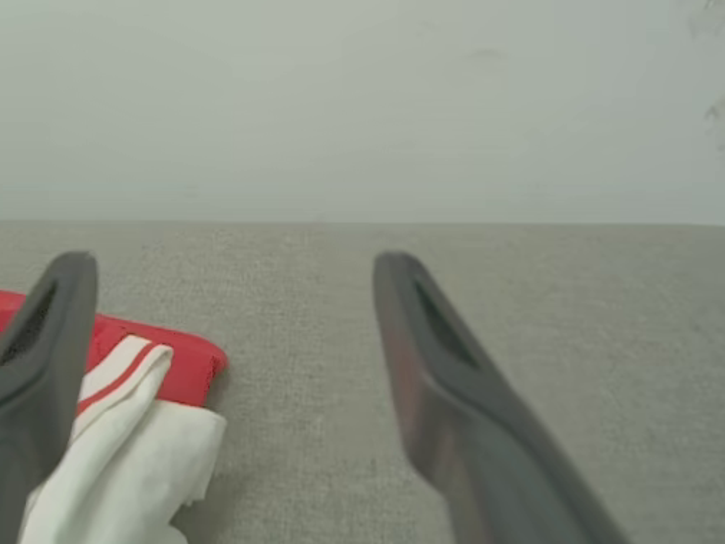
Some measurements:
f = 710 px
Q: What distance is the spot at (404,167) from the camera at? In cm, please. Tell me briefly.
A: About 66.2 cm.
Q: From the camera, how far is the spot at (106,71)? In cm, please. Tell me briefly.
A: About 60.1 cm from the camera.
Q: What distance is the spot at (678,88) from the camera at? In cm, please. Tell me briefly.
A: 63.9 cm or so.
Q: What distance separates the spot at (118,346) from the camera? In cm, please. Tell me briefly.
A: 23.9 cm from the camera.
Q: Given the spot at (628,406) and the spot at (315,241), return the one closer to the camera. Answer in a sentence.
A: The spot at (628,406) is nearer the lens.
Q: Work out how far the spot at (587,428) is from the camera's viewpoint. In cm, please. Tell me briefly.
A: Close to 30.6 cm.
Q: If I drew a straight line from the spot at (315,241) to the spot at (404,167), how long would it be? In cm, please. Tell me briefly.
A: ~23.9 cm
